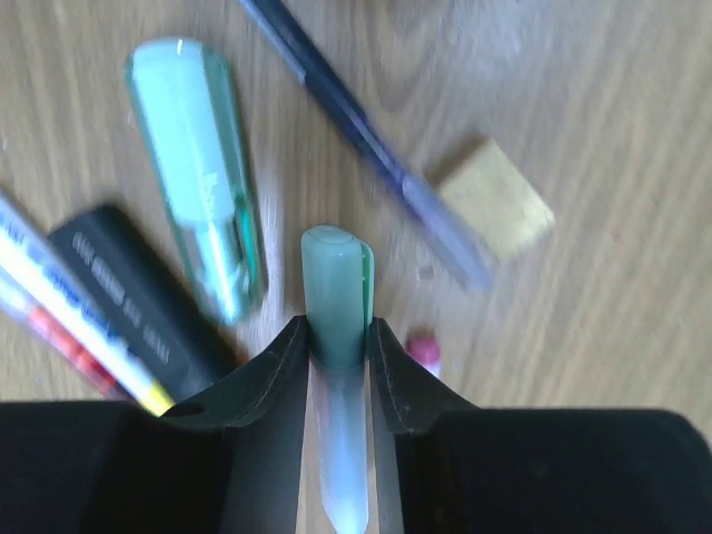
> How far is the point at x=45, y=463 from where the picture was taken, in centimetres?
3.1
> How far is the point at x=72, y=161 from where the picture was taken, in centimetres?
13.5
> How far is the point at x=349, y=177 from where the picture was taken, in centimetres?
13.9
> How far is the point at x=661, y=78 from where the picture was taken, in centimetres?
12.9
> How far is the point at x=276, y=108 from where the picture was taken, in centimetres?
13.0
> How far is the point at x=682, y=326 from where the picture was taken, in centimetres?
16.3
